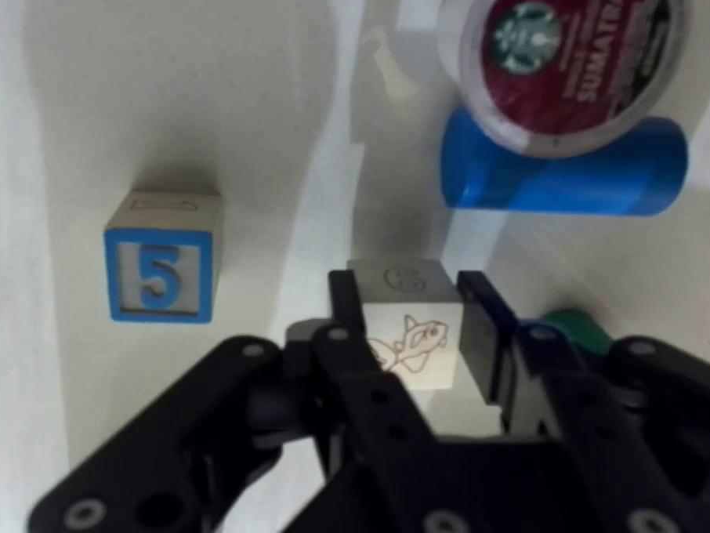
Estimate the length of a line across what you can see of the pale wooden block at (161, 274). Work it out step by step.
Actual size ~ 3.9 cm
Opposite edges: (160, 322), (164, 193)
Size in the image = sqrt((164 - 160)**2 + (322 - 193)**2) = 129 px
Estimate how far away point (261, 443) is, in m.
0.120
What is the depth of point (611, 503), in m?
0.073
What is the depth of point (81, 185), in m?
0.177
